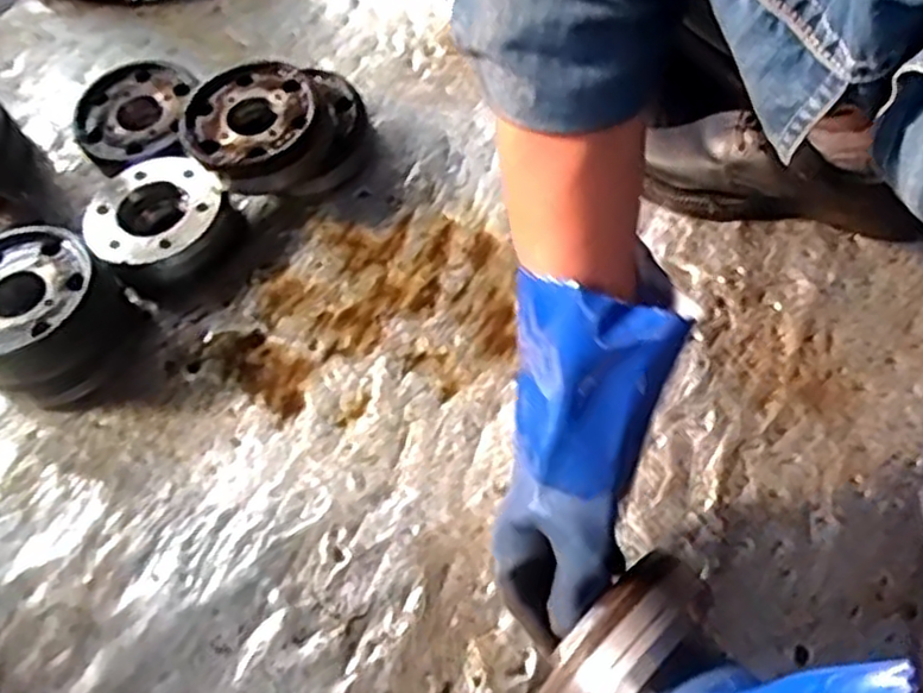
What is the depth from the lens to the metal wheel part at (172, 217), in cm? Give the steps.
Edge pixels: (107, 266), (215, 176)
Physical size across the line of sight ~ 12.6 cm
Apparent size = sqrt((215 - 107)**2 + (266 - 176)**2) = 141 px
Focal length ~ 830 px
Distance from the camera = focal length * physical size / apparent size = 830 * 12.6 / 141 = 74.2 cm
